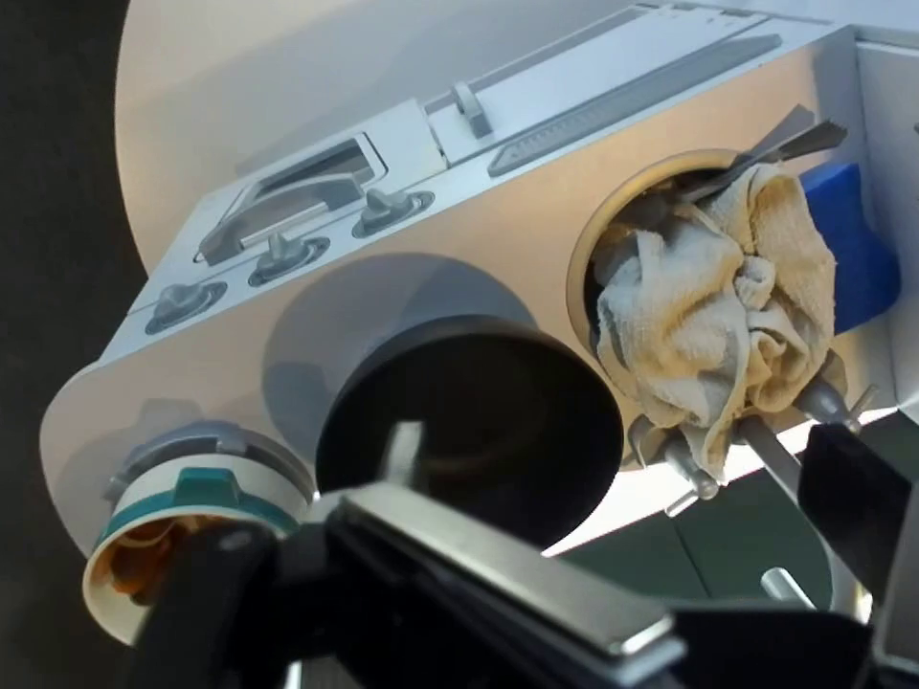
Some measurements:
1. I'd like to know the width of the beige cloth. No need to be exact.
Approximately 15 cm.
